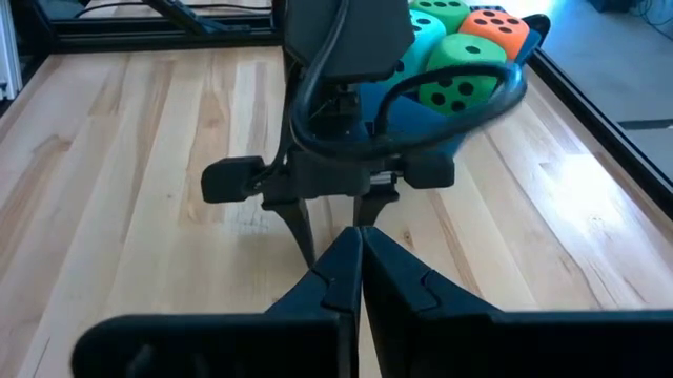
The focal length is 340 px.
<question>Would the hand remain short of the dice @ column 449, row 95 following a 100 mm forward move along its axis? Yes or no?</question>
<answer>Yes.</answer>
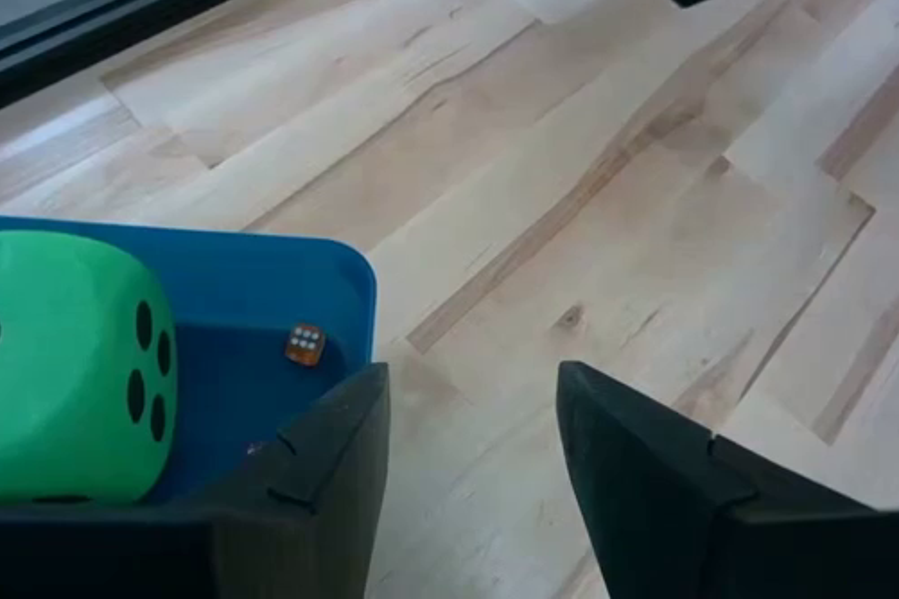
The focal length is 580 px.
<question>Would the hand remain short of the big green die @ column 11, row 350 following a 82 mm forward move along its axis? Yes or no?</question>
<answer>No.</answer>
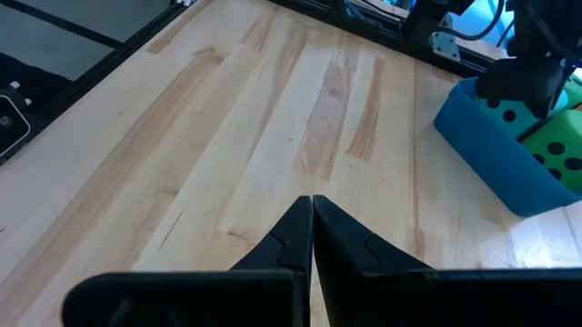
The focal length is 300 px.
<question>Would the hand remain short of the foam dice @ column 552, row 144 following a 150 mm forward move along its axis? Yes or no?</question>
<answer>Yes.</answer>
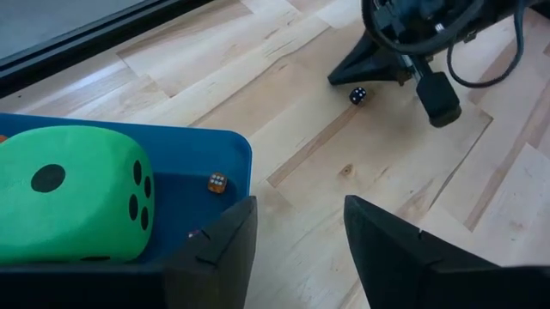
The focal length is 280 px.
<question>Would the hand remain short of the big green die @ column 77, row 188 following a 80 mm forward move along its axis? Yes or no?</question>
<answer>No.</answer>
